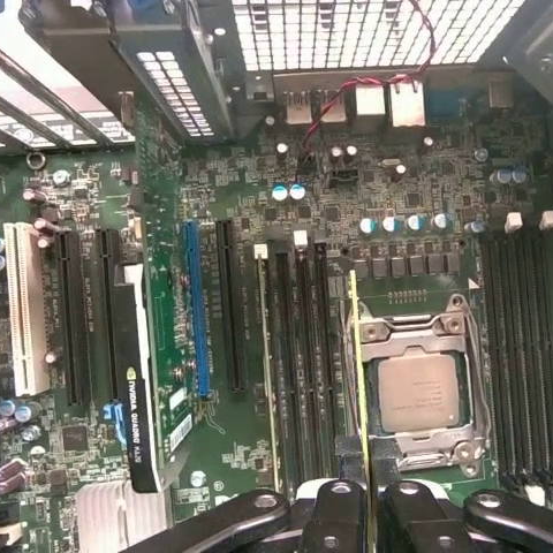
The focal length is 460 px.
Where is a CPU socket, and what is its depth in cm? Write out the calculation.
Pixel: (426, 400)
Edges: (417, 314), (435, 466)
Size in pixels = sqrt((435 - 417)^2 + (466 - 314)^2) = 153 px
Physical size ≈ 8.4 cm
Depth = focal length * physical size / size in pixels = 460 * 8.4 / 153 = 25.3 cm
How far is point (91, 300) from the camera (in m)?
0.239
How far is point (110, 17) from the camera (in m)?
0.136
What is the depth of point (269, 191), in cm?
24.9
